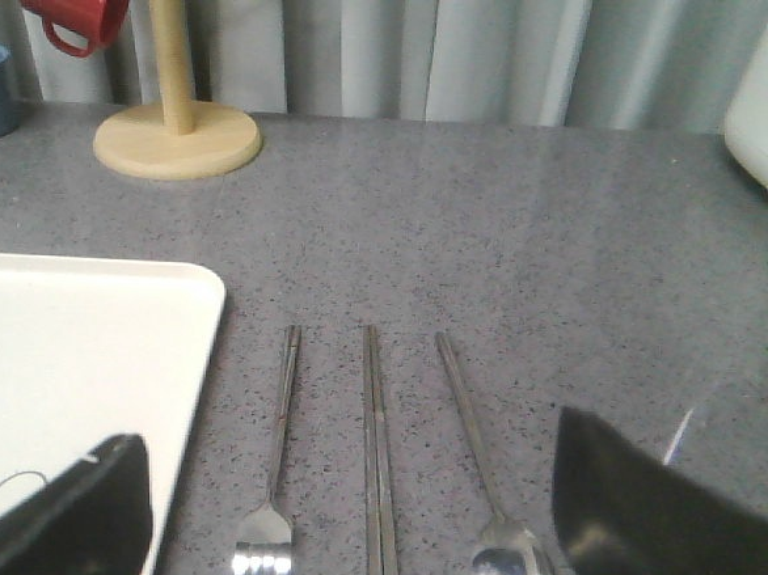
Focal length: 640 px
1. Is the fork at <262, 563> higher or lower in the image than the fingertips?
lower
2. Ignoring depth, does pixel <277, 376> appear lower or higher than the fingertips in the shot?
higher
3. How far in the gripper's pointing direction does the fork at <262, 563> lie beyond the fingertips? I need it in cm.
12.5 cm
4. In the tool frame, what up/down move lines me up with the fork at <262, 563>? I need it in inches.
5.3 in down
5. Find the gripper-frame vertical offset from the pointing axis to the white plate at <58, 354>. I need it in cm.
9.1 cm down
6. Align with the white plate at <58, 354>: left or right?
left
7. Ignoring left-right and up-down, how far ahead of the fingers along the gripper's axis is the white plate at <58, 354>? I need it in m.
0.243 m
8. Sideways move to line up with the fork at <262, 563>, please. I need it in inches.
1.6 in to the left
